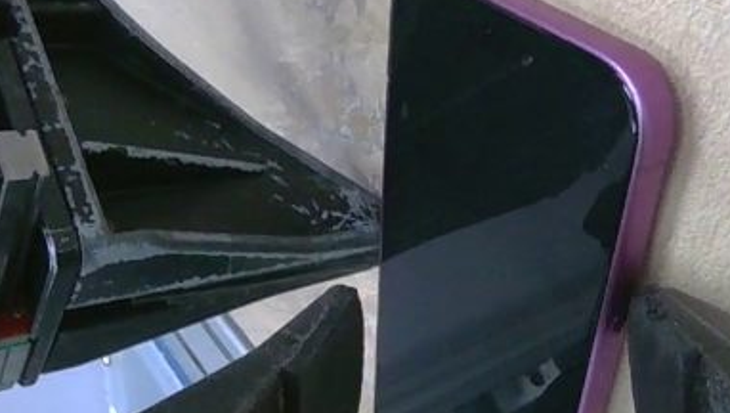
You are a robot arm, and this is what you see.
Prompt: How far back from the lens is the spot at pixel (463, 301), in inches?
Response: About 7.0 in

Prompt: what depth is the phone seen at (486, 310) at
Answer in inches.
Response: About 6.7 in

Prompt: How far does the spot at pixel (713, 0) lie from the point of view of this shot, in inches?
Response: About 4.7 in

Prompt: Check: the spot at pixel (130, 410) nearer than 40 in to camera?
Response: Yes

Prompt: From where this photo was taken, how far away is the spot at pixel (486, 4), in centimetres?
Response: About 14.7 cm

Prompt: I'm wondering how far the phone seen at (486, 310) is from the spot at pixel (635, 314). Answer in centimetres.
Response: About 4.1 cm

